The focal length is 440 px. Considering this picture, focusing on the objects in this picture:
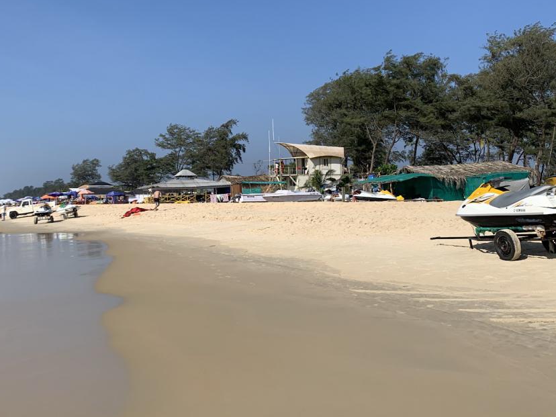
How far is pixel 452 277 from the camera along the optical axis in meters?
8.41

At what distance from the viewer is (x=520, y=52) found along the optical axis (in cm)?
4333

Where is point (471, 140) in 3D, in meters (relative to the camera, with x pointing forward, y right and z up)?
(48.14, 19.73, 7.01)

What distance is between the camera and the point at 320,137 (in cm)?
6378

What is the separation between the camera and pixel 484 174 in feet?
116

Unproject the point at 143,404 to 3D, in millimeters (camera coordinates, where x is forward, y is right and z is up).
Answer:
(3500, -1109, -1608)

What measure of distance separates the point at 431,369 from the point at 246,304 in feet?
10.6

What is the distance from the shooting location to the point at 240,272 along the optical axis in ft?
31.8

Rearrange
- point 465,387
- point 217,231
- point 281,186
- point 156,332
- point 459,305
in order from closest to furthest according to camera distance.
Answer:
point 465,387 → point 156,332 → point 459,305 → point 217,231 → point 281,186

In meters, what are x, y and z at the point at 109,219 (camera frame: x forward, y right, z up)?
(32.32, -12.90, -0.88)

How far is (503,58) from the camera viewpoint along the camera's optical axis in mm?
44320

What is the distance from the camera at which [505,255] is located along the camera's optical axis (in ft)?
32.0

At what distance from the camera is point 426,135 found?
48.2 metres

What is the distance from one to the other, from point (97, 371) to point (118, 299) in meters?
3.42

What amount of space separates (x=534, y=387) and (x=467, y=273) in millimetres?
5000

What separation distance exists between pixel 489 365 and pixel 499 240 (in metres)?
6.22

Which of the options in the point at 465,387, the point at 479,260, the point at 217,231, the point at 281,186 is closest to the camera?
the point at 465,387

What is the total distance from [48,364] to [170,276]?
514cm

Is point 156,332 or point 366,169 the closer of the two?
point 156,332

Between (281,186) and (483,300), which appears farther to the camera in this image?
(281,186)

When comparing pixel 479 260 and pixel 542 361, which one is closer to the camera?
pixel 542 361

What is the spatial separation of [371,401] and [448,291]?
438 centimetres

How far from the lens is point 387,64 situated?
48639mm
